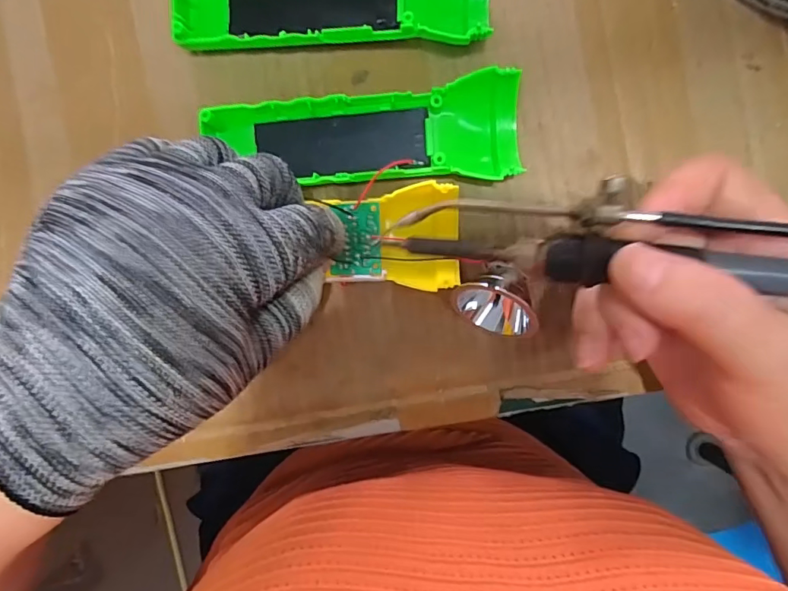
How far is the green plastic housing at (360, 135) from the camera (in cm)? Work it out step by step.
Edges: (200, 133), (516, 120)
Real size ≈ 16.4 cm
Apparent size = √((516 - 200)² + (133 - 120)²) = 316 px
Focal length ≈ 480 px
Depth = focal length · real size / apparent size = 480 · 16.4 / 316 = 24.9 cm
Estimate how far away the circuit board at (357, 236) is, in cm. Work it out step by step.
Edges: (351, 201), (351, 278)
Real size ≈ 3.8 cm
Apparent size = 278 - 201 = 77 px
Depth = focal length · real size / apparent size = 480 · 3.8 / 77 = 23.7 cm
